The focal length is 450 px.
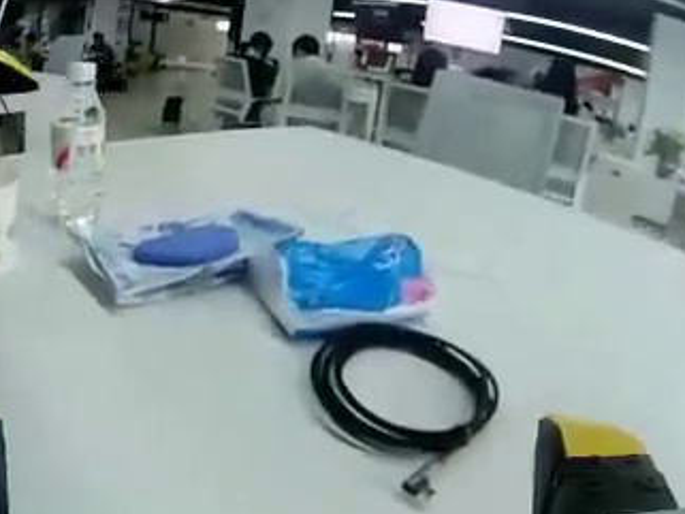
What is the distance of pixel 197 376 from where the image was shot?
287mm

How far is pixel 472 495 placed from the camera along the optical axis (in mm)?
237

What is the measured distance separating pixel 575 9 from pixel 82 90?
19.738 feet

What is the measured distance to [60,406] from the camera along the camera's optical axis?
22.7 cm

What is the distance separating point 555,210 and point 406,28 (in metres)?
3.132

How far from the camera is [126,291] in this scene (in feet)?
1.081

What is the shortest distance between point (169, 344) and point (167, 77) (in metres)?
5.453

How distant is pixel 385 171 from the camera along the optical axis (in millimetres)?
919

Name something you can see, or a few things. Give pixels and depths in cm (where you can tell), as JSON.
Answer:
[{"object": "blue disc", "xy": [167, 252], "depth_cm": 39.6}, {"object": "blue packet", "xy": [348, 280], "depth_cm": 36.6}, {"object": "coiled black cable", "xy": [402, 387]}, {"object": "clear water bottle", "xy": [75, 169]}]

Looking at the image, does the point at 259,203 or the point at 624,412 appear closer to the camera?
the point at 624,412

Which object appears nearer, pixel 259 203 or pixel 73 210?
pixel 73 210

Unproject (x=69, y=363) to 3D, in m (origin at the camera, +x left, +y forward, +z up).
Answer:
(0.181, 0.261, -0.077)

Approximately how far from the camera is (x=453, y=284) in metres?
0.491

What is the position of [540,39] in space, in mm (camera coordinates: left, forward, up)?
(-2593, 4814, 2599)

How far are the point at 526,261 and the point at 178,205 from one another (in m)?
0.476

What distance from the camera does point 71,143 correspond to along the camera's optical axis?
384 mm

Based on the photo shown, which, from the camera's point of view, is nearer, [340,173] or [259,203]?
[259,203]

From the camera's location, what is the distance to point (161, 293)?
1.176 feet
